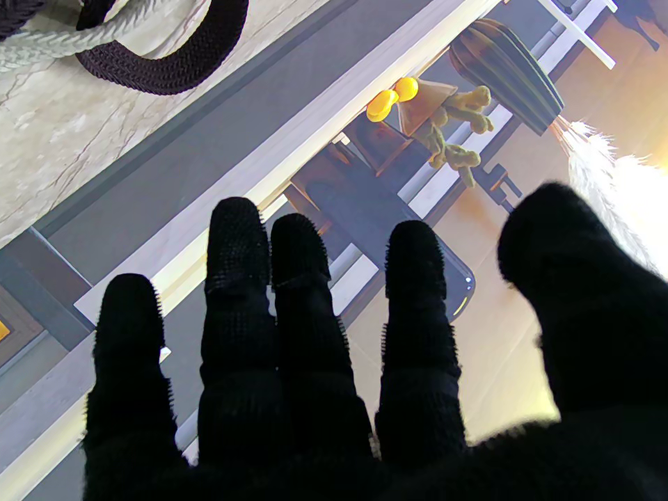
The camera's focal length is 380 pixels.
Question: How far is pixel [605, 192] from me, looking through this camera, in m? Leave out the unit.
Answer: 0.590

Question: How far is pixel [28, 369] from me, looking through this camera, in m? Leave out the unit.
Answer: 0.326

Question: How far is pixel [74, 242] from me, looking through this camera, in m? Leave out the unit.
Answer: 0.360

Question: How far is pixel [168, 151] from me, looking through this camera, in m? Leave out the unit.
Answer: 0.403

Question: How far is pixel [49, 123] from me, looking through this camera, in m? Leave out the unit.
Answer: 0.246

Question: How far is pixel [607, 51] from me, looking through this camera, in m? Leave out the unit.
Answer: 0.656

